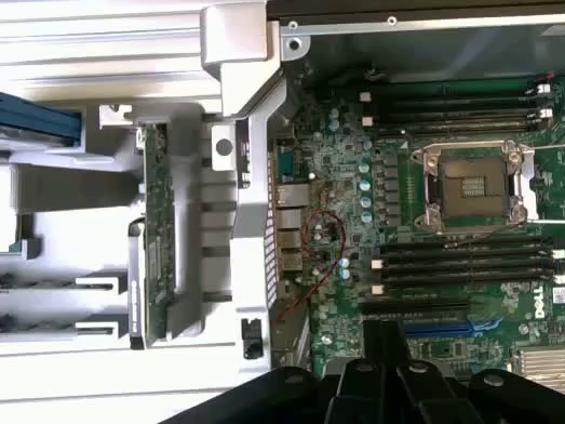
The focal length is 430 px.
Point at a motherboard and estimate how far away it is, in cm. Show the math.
Location: (449, 217)
Opposite edges: (459, 81), (465, 378)
Span in the image = sqrt((465 - 459)^2 + (378 - 81)^2) = 297 px
Physical span ≈ 25.1 cm
Depth = focal length * physical span / span in the image = 430 * 25.1 / 297 = 36.3 cm
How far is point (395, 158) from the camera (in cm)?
35.9
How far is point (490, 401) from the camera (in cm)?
9.5
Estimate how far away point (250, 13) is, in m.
0.216
